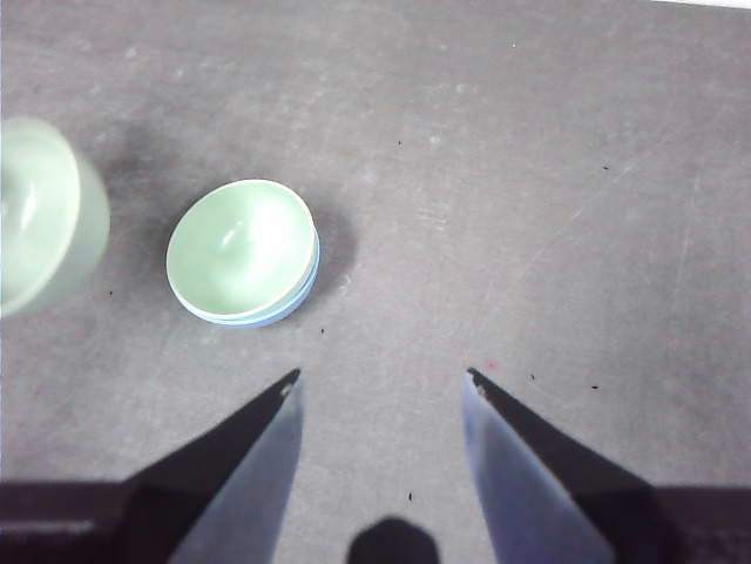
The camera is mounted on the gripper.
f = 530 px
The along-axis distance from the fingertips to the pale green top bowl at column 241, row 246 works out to 39.3 centimetres.
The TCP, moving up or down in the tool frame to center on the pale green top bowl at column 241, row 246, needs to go 8.8 centimetres down.
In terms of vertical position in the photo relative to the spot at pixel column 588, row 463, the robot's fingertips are further up.
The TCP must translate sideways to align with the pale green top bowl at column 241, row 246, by 14.3 centimetres to the left.
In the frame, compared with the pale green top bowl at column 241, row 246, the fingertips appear lower.
